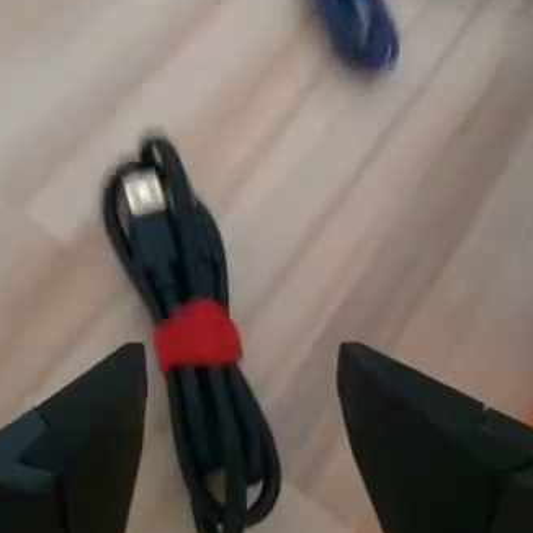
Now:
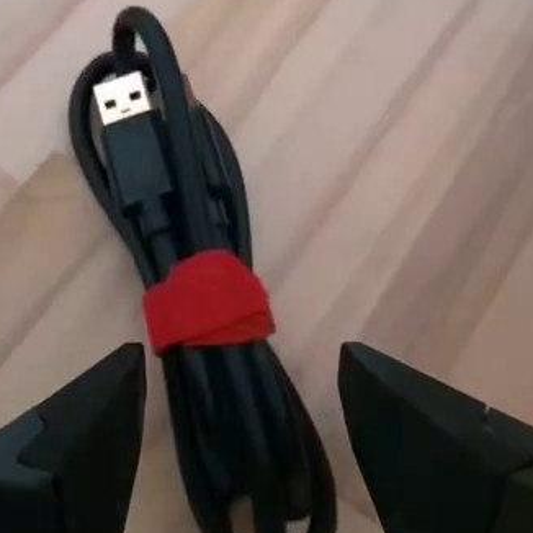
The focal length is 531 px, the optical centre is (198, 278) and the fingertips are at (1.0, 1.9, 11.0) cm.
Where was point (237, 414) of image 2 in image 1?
[218, 414]
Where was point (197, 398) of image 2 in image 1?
[190, 402]
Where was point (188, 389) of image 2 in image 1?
[185, 397]
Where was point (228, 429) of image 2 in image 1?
[208, 419]
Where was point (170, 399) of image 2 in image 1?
[171, 403]
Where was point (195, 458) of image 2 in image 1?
[186, 439]
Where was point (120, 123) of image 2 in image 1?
[141, 209]
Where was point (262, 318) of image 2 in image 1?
[235, 349]
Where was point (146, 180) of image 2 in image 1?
[159, 250]
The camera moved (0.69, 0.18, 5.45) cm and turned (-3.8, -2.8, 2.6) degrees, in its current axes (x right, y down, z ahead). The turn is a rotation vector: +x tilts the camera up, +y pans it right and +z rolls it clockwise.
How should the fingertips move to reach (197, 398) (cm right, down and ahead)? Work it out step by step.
In image 1: (190, 402)
Lens distortion: small
Corrected for the turn = (190, 402) rotated by (3.8, 2.8, -2.6) degrees = (221, 365)
Disparity in y = 365 - 398 = -33 px
Pixels from centre = 365 - 278 = 87 px
Depth = (focal length * move down - pixels from centre * move ahead) / disparity = (531 * 0.18 - 87 * 5.45) / (-33) = (95.58 - 474.15) / (-33) = -378.57 / (-33) = 11.5 cm
Right of the camera = (x - centre x) * depth / focal length = (197 - 198) * 11.5 / 531 = 0.0 cm
Down from the camera = (y - centre y) * depth / focal length = (398 - 278) * 11.5 / 531 = 2.6 cm
Offset = (right, down, depth) - fingertips = (0.0, 2.6, 11.5) - (1.0, 1.9, 11.0) = (-1.0, 0.7, 0.5) cm
Between the fingers? yes
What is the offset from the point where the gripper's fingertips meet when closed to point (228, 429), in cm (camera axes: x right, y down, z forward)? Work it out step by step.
In image 1: (208, 419)
Lens distortion: small
Corrected for the turn = (208, 419) rotated by (3.8, 2.8, -2.6) degrees = (239, 381)
Disparity in y = 381 - 429 = -48 px
Pixels from centre = 381 - 278 = 103 px
Depth = (focal length * move down - pixels from centre * move ahead) / disparity = (531 * 0.18 - 103 * 5.45) / (-48) = (95.58 - 561.35) / (-48) = -465.77 / (-48) = 9.7 cm
Right of the camera = (x - centre x) * depth / focal length = (228 - 198) * 9.7 / 531 = 0.5 cm
Down from the camera = (y - centre y) * depth / focal length = (429 - 278) * 9.7 / 531 = 2.8 cm
Offset = (right, down, depth) - fingertips = (0.5, 2.8, 9.7) - (1.0, 1.9, 11.0) = (-0.5, 0.9, -1.3) cm
Between the fingers? yes
